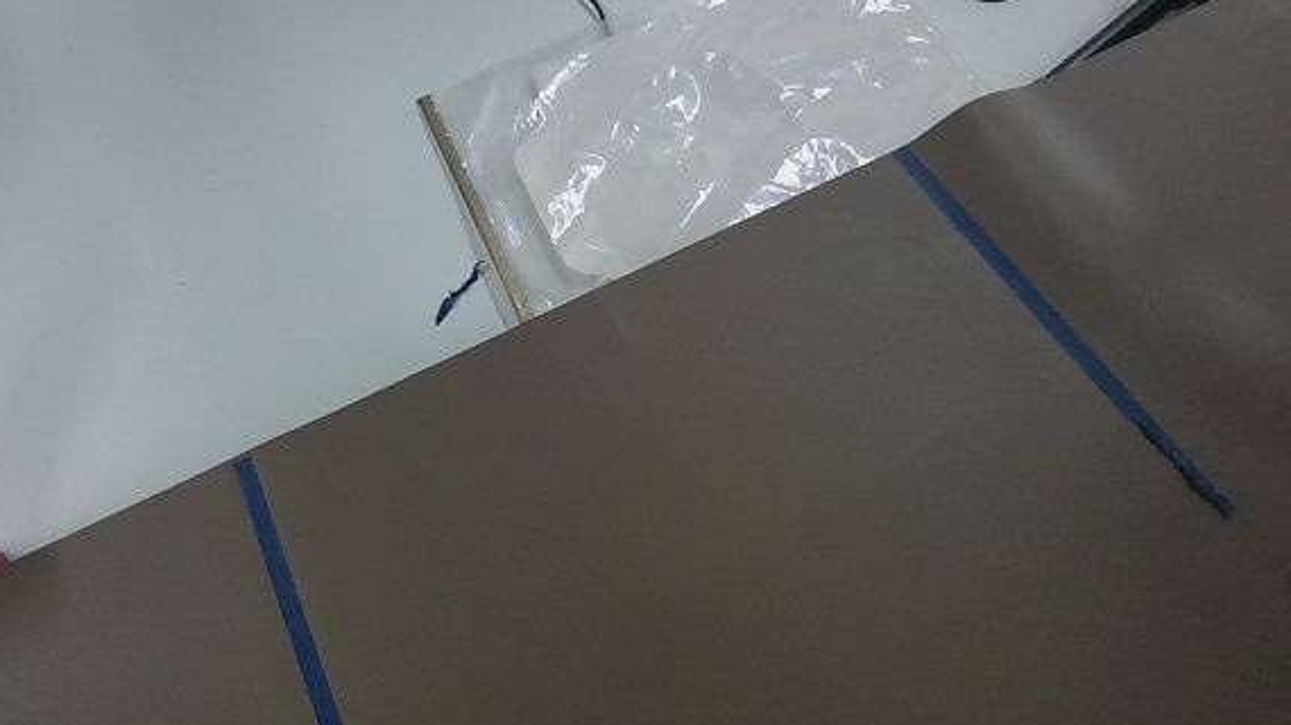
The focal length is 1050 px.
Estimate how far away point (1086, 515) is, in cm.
48.5
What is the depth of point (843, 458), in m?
0.516
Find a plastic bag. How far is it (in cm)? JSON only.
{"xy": [599, 152], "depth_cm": 76.6}
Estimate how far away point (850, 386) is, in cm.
53.4
